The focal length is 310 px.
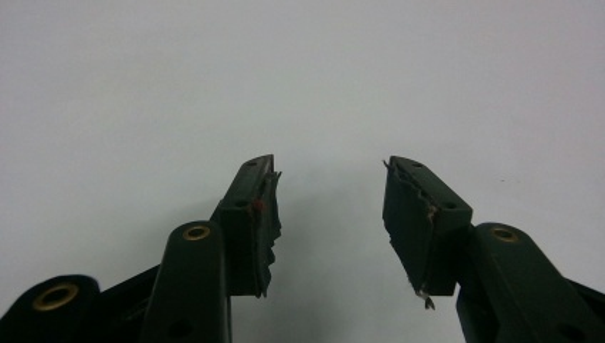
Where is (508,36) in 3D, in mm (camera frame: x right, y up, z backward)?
(160, 105, -238)

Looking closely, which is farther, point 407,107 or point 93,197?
point 407,107

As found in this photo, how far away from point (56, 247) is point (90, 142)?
2.34 inches

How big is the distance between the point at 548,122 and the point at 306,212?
16.6 centimetres

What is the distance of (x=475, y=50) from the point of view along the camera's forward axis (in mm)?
227

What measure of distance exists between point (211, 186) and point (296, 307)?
0.235 feet

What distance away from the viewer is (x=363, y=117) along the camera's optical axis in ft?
0.613

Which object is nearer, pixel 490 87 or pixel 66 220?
pixel 66 220

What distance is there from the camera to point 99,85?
0.192m

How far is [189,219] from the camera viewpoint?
14.8 centimetres

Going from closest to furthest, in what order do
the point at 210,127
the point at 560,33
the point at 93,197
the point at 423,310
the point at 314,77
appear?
the point at 423,310 < the point at 93,197 < the point at 210,127 < the point at 314,77 < the point at 560,33

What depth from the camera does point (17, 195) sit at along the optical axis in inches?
5.92

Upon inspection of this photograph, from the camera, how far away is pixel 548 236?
152mm

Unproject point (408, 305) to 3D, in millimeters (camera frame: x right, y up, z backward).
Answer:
(45, -57, -132)

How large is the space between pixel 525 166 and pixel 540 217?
0.103ft

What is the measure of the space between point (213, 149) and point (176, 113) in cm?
3.6

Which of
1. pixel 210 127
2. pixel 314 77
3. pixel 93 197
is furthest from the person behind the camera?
pixel 314 77

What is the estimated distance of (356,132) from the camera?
0.593 feet

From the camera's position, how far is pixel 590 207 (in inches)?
6.36

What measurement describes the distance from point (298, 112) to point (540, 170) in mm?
141

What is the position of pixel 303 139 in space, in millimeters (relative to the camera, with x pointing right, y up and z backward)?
(0, 18, -176)

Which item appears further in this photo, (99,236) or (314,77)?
(314,77)

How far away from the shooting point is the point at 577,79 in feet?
0.705
